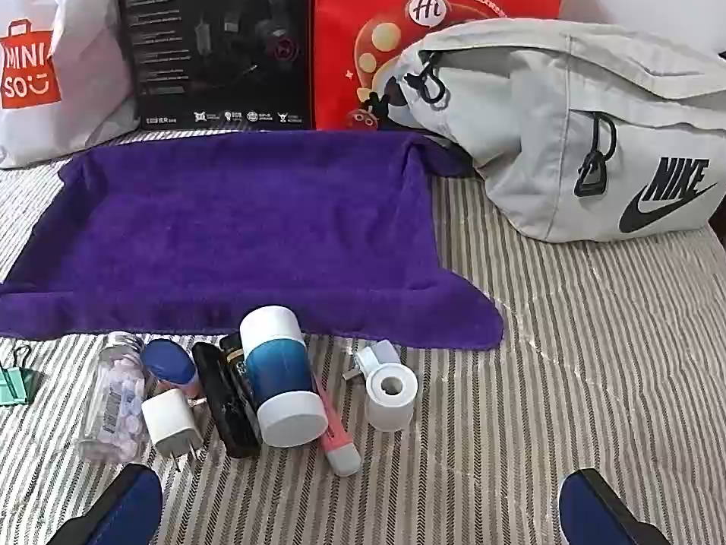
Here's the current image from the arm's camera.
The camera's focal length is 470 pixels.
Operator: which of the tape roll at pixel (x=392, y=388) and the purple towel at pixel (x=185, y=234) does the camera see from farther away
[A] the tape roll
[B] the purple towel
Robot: B
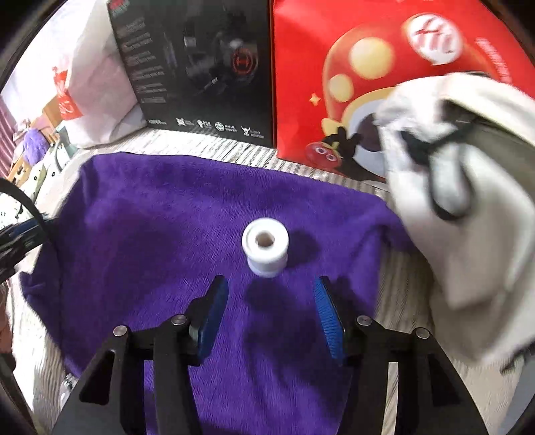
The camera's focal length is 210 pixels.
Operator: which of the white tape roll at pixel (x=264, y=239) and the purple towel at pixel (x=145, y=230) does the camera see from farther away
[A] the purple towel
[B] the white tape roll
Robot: A
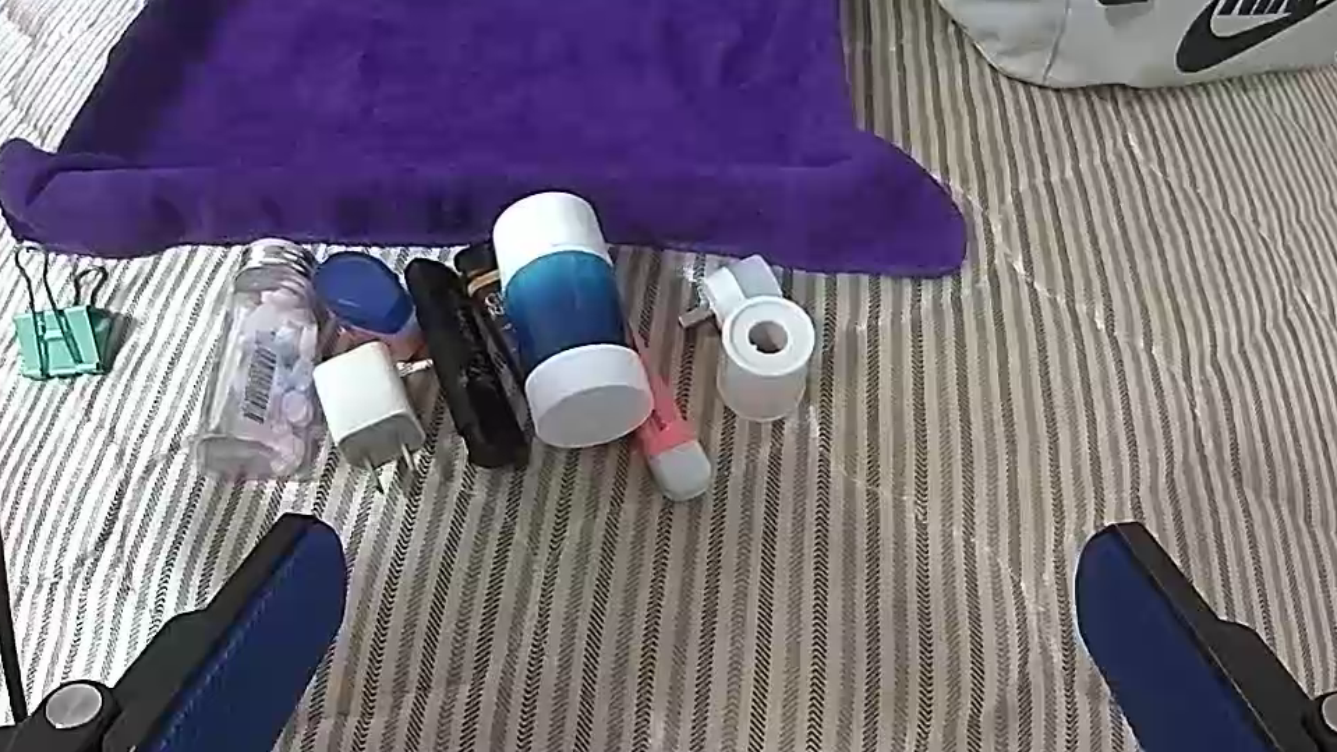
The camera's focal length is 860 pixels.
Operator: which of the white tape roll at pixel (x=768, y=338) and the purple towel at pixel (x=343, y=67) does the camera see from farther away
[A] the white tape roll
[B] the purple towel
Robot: B
